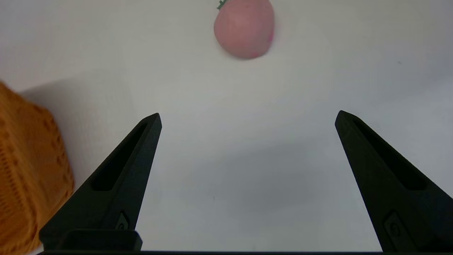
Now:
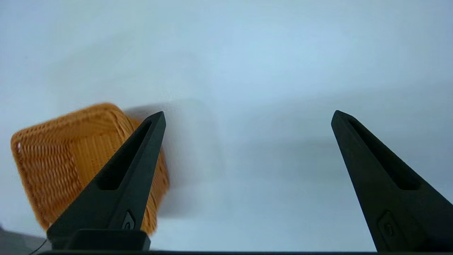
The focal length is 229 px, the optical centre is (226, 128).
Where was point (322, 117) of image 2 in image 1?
[245, 77]
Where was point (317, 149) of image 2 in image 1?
[246, 112]
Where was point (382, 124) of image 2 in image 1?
[301, 76]
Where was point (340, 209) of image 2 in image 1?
[280, 175]
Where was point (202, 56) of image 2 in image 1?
[106, 26]
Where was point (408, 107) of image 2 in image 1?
[319, 56]
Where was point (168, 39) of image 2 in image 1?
[61, 10]
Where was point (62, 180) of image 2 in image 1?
out of view
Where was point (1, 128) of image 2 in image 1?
out of view
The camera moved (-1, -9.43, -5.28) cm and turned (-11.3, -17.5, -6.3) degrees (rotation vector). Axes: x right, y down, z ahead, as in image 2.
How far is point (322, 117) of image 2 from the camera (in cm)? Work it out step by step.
In image 1: (245, 77)
Lens distortion: small
With the camera's turn undone = (245, 77) rotated by (11.3, 17.5, 6.3) degrees = (333, 27)
Parallax in y = 27 - 117 = -90 px
Pixels from centre = 27 - 128 = -101 px
Depth = (focal length × move down - pixels from centre × move ahead) / parallax = (229 × (-9.43) - (-101) × (-5.28)) / (-90) = (-2159.47 - 533.28) / (-90) = -2692.75 / (-90) = 29.9 cm
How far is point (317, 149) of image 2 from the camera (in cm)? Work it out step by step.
In image 1: (246, 112)
Lens distortion: small
With the camera's turn undone = (246, 112) rotated by (11.3, 17.5, 6.3) degrees = (328, 69)
Parallax in y = 69 - 149 = -80 px
Pixels from centre = 69 - 128 = -59 px
Depth = (focal length × move down - pixels from centre × move ahead) / parallax = (229 × (-9.43) - (-59) × (-5.28)) / (-80) = (-2159.47 - 311.52) / (-80) = -2470.99 / (-80) = 30.9 cm
